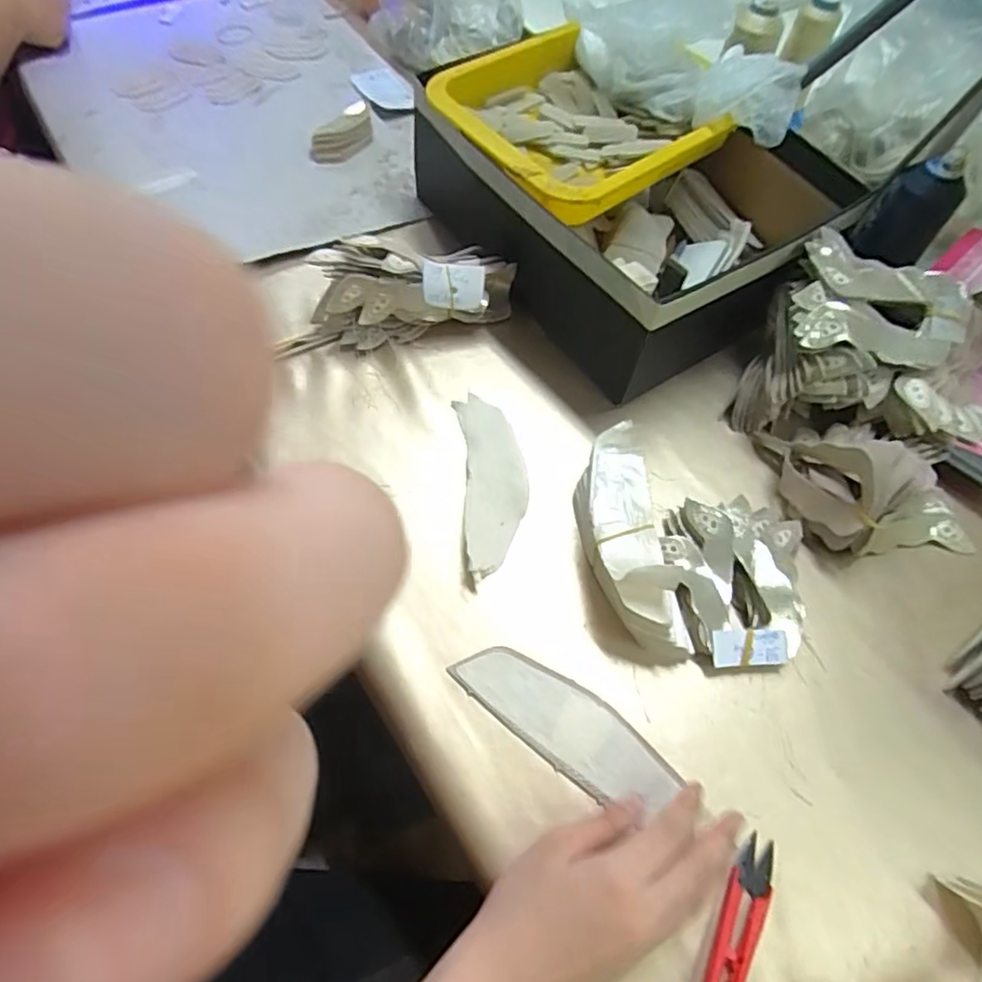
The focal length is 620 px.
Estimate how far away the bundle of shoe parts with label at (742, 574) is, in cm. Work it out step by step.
Edges: (738, 498), (738, 671)
Real size ≈ 12.3 cm
Apparent size = 671 − 498 = 173 px
Distance = focal length × real size / apparent size = 620 × 12.3 / 173 = 44.1 cm
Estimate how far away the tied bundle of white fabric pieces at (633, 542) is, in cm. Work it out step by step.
Edges: (605, 430), (669, 663)
Real size ≈ 16.9 cm
Apparent size = √((669 − 605)² + (663 − 430)²) = 242 px
Distance = focal length × real size / apparent size = 620 × 16.9 / 242 = 43.3 cm
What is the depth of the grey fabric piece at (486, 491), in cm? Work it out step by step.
Edges: (470, 393), (480, 583)
Real size ≈ 14.6 cm
Apparent size = √((480 − 470)² + (583 − 393)²) = 190 px
Distance = focal length × real size / apparent size = 620 × 14.6 / 190 = 47.6 cm
